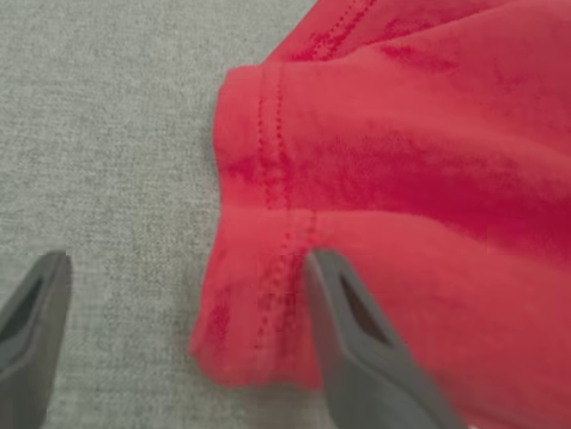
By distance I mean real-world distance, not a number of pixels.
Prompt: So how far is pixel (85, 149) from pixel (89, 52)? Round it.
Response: 5 centimeters.

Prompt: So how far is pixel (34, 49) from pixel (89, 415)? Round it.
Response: 13 centimeters.

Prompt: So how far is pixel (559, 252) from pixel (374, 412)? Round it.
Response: 9 centimeters.

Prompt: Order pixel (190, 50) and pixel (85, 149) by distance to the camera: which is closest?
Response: Pixel (85, 149).

